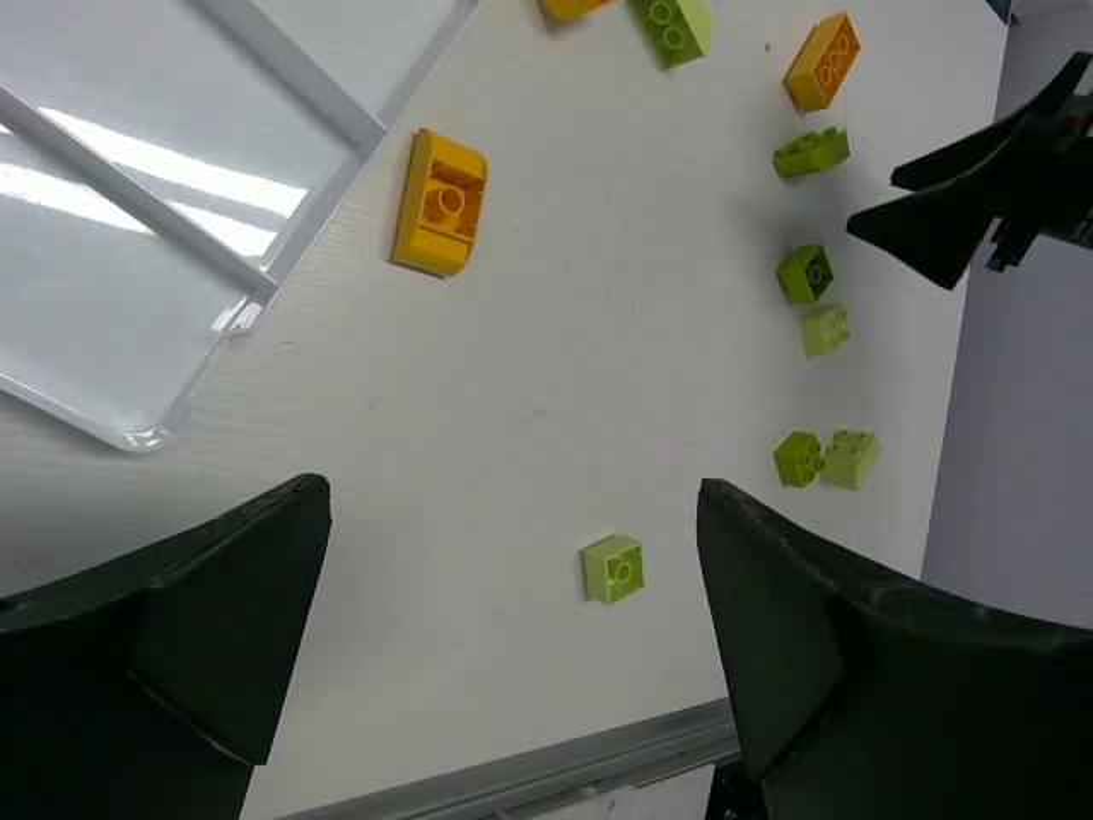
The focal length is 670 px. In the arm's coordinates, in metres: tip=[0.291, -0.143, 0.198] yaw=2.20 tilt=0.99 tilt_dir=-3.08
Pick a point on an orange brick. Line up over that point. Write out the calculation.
Orange brick: pixel (441, 200)
Spot straight below the gripper: (258, 423)
Gap right in the picture ≈ 0.084 m
Gap up in the picture ≈ 0.103 m
Picture right, in the arm's axes = (cos(yaw), sin(yaw)) = (cos(2.20), sin(2.20)) = (-0.589, 0.808)
Picture up, in the arm's axes = (-sin(yaw), cos(yaw)) = (-0.808, -0.589)
Move = gap right × picture right + gap up × picture up = 0.084 × (-0.589, 0.808) + 0.103 × (-0.808, -0.589) = (-0.133, 0.007) m
New position = tip + move = (0.291, -0.143) + (-0.133, 0.007) = (0.158, -0.136) m
Length of the move = √((-0.133)² + 0.007²) = 0.133 m
Lined up before the move (within 0.02 m)? 0.133 ≥ 0.02, so no
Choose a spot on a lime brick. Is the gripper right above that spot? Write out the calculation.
Lime brick: pixel (615, 569)
Spot straight below the gripper: (258, 423)
Gap right in the picture ≈ 0.198 m
Gap up in the picture ≈ -0.100 m
Picture right, in the arm's axes = (cos(yaw), sin(yaw)) = (cos(2.20), sin(2.20)) = (-0.589, 0.808)
Picture up, in the arm's axes = (-sin(yaw), cos(yaw)) = (-0.808, -0.589)
Move = gap right × picture right + gap up × picture up = 0.198 × (-0.589, 0.808) + (-0.100) × (-0.808, -0.589) = (-0.036, 0.219) m
New position = tip + move = (0.291, -0.143) + (-0.036, 0.219) = (0.255, 0.076) m
Length of the move = √((-0.036)² + 0.219²) = 0.222 m
Lined up (within 0.02 m)? 0.222 ≥ 0.02, so no
